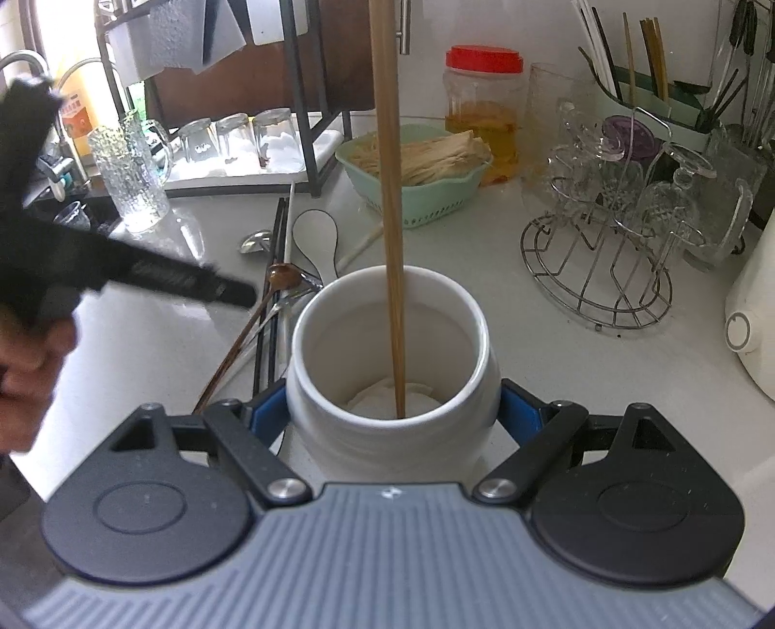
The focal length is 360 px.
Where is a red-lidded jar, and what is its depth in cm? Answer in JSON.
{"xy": [483, 77], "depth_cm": 34.1}
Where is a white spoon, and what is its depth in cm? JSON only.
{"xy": [316, 234], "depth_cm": 34.9}
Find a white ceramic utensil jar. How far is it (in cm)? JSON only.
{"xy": [340, 354], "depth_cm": 13.9}
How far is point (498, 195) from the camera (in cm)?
41.2
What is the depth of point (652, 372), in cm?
23.9
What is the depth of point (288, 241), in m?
0.34
